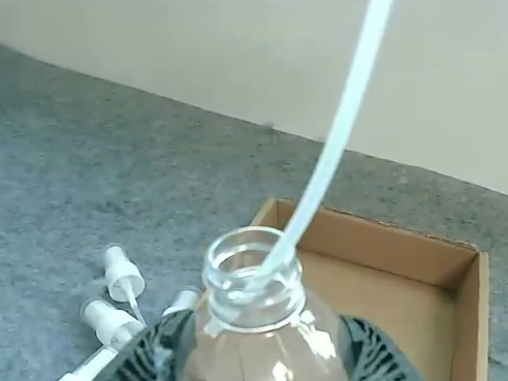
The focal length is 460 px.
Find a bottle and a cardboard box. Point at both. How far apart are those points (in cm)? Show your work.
Bottle: at (263, 358), depth ≈ 9.7 cm
Cardboard box: at (417, 285), depth ≈ 33.6 cm
Difference in the image plane ≈ 10.4 cm
Depth difference = 33.6 - 9.7 = 23.9 cm
Straight-line distance = sqrt(difference in the image plane^2 + depth difference^2) = sqrt(10.4^2 + 23.9^2) = 26.1 cm
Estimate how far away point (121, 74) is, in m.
0.575
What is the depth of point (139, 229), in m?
0.368
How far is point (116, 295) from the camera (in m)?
0.306
